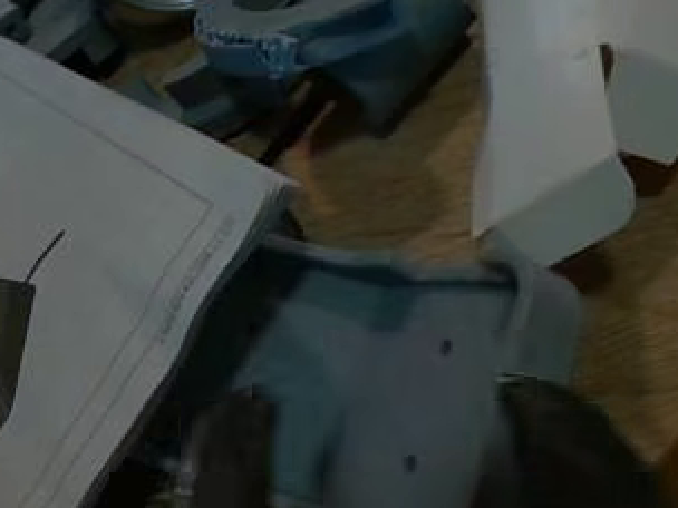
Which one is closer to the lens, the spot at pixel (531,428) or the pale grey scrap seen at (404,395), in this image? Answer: the spot at pixel (531,428)
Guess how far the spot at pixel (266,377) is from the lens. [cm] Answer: 15.0 centimeters
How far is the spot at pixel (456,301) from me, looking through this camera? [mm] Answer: 137 millimeters
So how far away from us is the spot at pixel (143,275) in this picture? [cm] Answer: 15.4 centimeters
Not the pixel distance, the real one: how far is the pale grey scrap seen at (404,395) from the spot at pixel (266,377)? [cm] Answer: 2.7 centimeters
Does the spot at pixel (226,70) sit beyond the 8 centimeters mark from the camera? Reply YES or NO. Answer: YES
